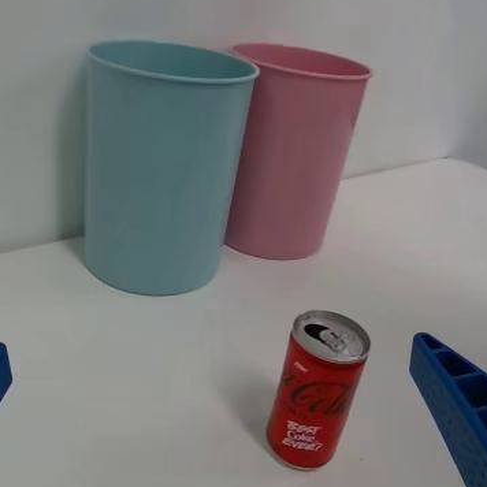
Figure out the length of the can.
It's about 4.5 in long.

Estimate the can's real width, not how big it looks in the image.
I'd estimate 2.0 in.

What depth would a depth sensor at the camera report for the can?
That's 13.8 in.

